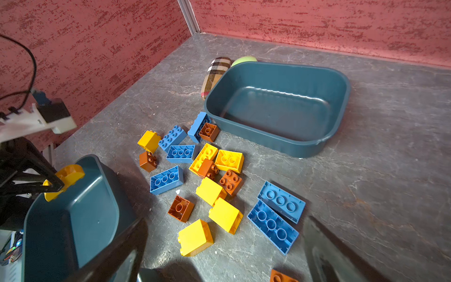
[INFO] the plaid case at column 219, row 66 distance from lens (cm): 44.9
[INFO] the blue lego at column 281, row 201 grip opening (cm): 3.2
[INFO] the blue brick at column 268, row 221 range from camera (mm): 227
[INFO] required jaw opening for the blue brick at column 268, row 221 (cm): 3.3
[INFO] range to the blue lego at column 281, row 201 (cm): 24.4
